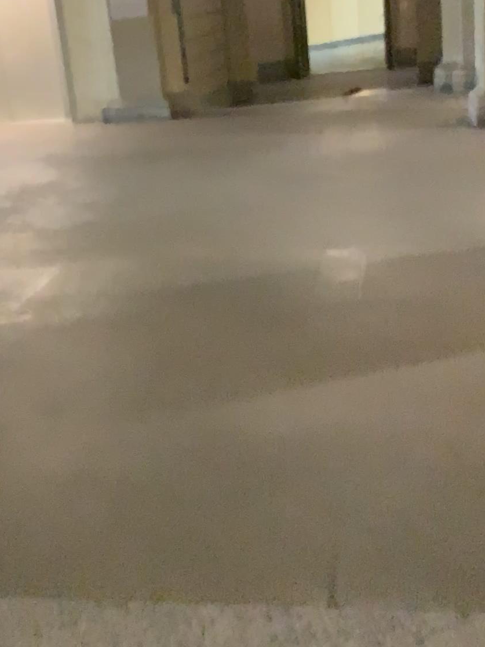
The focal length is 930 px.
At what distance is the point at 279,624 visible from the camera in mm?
2000

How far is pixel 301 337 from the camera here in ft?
11.8

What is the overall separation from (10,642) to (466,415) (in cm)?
149

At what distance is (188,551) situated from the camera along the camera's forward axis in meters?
2.28

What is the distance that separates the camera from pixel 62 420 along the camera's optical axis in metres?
3.08

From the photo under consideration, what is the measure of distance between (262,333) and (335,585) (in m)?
1.66

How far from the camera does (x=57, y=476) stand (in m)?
2.70

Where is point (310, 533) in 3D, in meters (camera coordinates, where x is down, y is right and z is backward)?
(0.51, 0.16, -2.31)

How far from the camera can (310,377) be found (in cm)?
323

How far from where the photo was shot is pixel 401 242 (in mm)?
4679

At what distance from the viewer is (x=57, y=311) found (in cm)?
418

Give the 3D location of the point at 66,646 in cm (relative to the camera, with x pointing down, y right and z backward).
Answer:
(68, -37, -199)

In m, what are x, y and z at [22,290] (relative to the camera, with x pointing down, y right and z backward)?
(-0.17, -1.09, -4.55)

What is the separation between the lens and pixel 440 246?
454 cm
